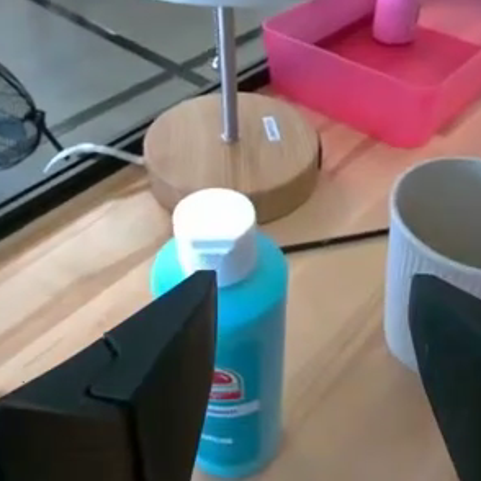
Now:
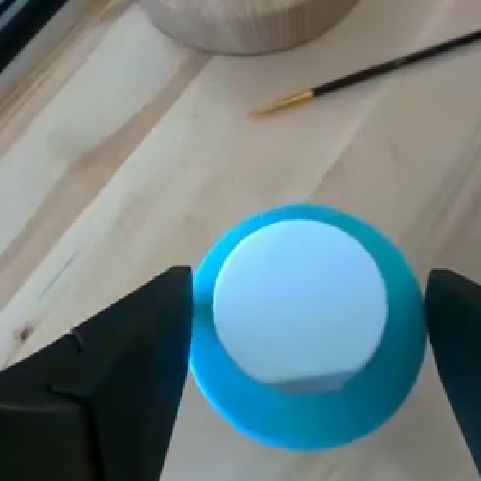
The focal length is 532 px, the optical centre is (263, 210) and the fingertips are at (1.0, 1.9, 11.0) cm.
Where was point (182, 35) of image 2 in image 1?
[175, 207]
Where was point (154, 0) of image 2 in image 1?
[162, 181]
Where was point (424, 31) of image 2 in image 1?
[344, 226]
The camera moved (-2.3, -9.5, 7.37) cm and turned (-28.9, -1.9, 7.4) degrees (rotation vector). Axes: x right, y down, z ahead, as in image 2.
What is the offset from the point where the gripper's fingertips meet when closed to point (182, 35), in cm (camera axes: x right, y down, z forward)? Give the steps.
Match in image 1: (175, 207)
Lens distortion: small
Corrected for the turn = (175, 207) rotated by (28.9, 1.9, -7.4) degrees = (164, -73)
Shift in y = -73 - 35 = -108 px
Pixels from centre = -73 - 210 = -283 px
Depth = (focal length × move down - pixels from centre × move ahead) / shift = (532 × (-9.5) - (-283) × 7.37) / (-108) = (-5054 - (-2085.71)) / (-108) = -2968.29 / (-108) = 27.5 cm
Right of the camera = (x - centre x) × depth / focal length = (182 - 263) × 27.5 / 532 = -4.2 cm
Down from the camera = (y - centre y) × depth / focal length = (35 - 210) × 27.5 / 532 = -9.0 cm
Offset = (right, down, depth) - fingertips = (-4.2, -9.0, 27.5) - (1.0, 1.9, 11.0) = (-5.2, -10.9, 16.5) cm
Between the fingers? no
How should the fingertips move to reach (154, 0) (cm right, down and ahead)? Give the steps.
Match in image 1: (162, 181)
Lens distortion: small
Corrected for the turn = (162, 181) rotated by (28.9, 1.9, -7.4) degrees = (142, -105)
Shift in y = -105 - 0 = -105 px
Pixels from centre = -105 - 210 = -315 px
Depth = (focal length × move down - pixels from centre × move ahead) / shift = (532 × (-9.5) - (-315) × 7.37) / (-105) = (-5054 - (-2321.55)) / (-105) = -2732.45 / (-105) = 26.0 cm
Right of the camera = (x - centre x) × depth / focal length = (154 - 263) × 26.0 / 532 = -5.3 cm
Down from the camera = (y - centre y) × depth / focal length = (0 - 210) × 26.0 / 532 = -10.3 cm
Offset = (right, down, depth) - fingertips = (-5.3, -10.3, 26.0) - (1.0, 1.9, 11.0) = (-6.3, -12.2, 15.0) cm
Between the fingers? no
